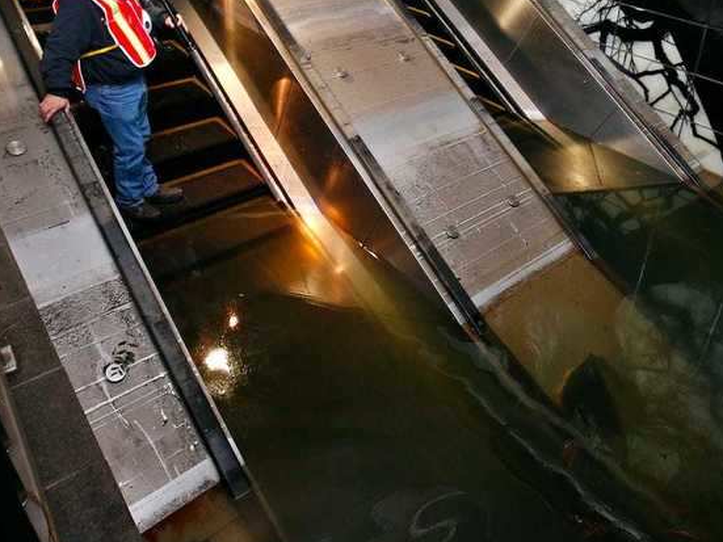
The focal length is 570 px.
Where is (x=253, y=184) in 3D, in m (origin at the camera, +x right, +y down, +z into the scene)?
(-0.86, -0.70, 4.61)

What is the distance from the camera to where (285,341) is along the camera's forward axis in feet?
12.0

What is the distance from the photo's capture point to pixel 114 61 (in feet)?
11.1

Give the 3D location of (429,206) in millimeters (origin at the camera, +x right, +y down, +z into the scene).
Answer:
(503, -472, 4185)

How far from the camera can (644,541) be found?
2.75m

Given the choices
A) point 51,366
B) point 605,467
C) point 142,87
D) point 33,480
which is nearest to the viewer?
point 33,480

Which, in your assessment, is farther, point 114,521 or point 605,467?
point 605,467

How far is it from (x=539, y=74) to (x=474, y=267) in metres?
2.76

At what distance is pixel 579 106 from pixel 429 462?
394 centimetres

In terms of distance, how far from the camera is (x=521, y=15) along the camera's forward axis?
18.7 ft

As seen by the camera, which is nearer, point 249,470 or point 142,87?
point 249,470

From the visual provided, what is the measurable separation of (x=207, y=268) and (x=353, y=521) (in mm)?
2013

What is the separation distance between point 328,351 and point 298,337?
0.22 meters

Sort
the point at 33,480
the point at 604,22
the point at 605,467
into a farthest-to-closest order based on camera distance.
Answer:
the point at 604,22 > the point at 605,467 > the point at 33,480

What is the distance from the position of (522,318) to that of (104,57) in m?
3.10

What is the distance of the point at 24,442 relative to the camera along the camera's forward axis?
2.25m

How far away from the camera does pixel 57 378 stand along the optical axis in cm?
255

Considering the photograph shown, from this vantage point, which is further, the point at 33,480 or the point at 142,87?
the point at 142,87

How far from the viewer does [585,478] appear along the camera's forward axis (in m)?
3.02

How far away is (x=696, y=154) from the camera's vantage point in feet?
17.4

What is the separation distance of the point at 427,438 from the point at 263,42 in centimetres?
324

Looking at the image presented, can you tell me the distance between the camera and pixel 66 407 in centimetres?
247

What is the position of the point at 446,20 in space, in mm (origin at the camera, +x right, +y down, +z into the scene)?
(952, -2789, 6327)
